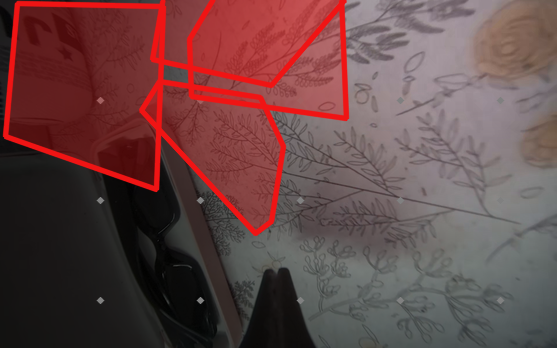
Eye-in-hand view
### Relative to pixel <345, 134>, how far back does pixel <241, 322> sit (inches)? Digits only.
1.4

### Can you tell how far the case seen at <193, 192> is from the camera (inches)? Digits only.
5.0

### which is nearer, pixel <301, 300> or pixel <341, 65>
pixel <341, 65>

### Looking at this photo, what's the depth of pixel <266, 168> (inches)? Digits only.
4.7

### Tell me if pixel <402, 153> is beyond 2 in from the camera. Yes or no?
yes

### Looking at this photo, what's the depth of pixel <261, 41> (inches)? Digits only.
4.2

